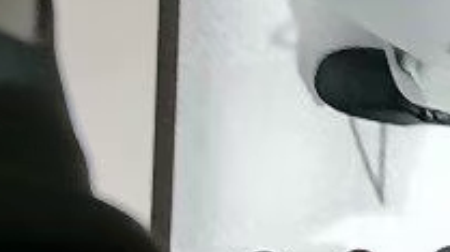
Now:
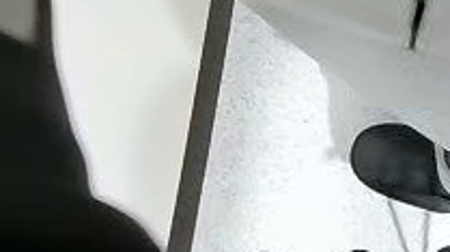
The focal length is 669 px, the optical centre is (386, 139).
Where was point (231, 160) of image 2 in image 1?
[199, 97]
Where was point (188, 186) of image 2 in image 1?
[160, 124]
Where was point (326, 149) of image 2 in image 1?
[289, 78]
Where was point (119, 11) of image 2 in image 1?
out of view
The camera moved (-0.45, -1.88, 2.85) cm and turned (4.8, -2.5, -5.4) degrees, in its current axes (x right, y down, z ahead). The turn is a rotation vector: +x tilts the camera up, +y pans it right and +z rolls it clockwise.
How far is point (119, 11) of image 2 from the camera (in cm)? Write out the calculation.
Same point in image 1: out of view, so can't triangulate
Depth by eye ≈ 40.9 cm
